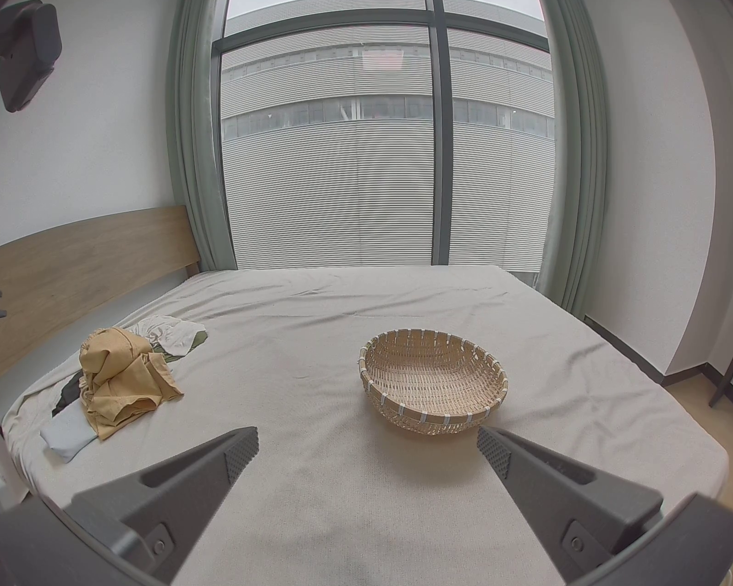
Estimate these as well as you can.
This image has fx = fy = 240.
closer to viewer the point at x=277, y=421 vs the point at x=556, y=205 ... The point at x=277, y=421
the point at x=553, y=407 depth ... 35.2cm
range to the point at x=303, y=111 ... 124.3cm
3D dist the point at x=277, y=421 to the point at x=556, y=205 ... 169.5cm
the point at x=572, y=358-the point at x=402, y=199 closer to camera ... The point at x=572, y=358
